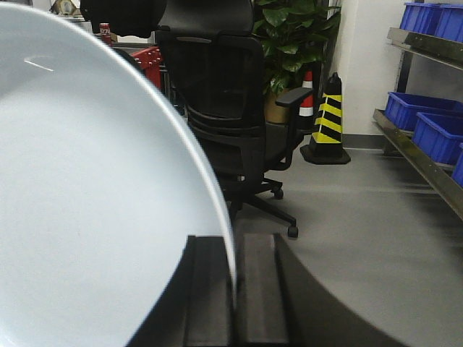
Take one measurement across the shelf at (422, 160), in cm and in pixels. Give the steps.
Physical size ≈ 9.4 cm
Edge pixels: (414, 169), (427, 156)
Apparent size = √((427 − 414)² + (169 − 156)²) = 18 px
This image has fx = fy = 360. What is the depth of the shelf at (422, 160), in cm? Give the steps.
Distance from the camera = focal length × physical size / apparent size = 360 × 9.4 / 18 = 188.0 cm
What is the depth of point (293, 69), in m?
2.813
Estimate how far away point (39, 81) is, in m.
0.160
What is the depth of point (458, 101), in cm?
232.9
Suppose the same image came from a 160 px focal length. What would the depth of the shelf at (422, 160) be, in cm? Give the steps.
Distance from the camera = focal length × physical size / apparent size = 160 × 9.4 / 18 = 83.6 cm
